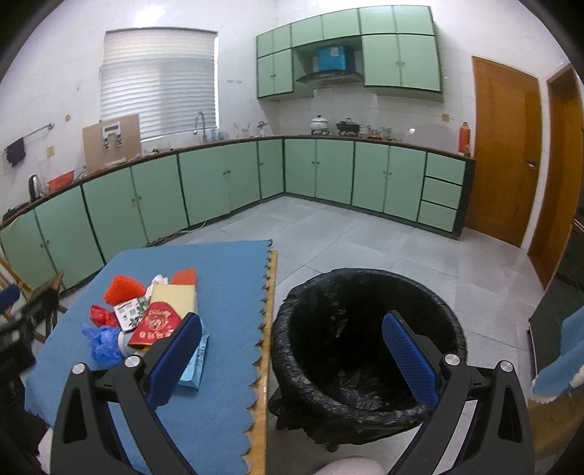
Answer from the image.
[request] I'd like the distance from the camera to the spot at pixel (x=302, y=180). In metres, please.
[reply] Around 2.61 m
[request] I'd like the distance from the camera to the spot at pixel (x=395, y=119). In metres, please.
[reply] Around 2.08 m
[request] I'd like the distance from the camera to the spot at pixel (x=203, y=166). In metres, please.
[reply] Around 1.84 m
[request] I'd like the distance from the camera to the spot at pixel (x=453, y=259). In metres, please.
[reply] Around 1.45 m
